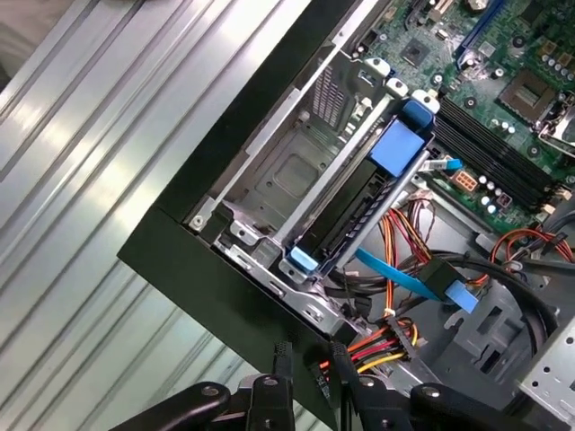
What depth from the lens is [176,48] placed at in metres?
0.375

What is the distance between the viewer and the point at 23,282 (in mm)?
384

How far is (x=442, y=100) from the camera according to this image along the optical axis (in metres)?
0.337

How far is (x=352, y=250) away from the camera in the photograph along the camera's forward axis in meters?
0.214

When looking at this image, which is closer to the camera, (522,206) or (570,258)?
(570,258)

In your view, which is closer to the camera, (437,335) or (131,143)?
(437,335)

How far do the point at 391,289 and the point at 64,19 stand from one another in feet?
1.422

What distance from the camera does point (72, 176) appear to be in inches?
14.95

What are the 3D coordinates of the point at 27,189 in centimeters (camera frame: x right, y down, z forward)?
(-28.2, -3.4, 38.1)

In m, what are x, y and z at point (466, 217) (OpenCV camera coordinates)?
(0.178, -0.002, 0.350)

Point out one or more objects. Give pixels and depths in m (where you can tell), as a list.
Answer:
- blue data cable (395,275)
- disk (346,221): 0.209 m

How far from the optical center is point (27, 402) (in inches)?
14.98

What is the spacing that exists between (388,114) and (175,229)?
0.140 metres

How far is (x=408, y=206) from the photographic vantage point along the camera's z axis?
0.347 metres

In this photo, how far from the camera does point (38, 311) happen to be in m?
0.383

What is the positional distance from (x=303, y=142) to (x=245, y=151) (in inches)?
6.93

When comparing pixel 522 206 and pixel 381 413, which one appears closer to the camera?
pixel 381 413

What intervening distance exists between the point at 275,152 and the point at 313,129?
0.045m
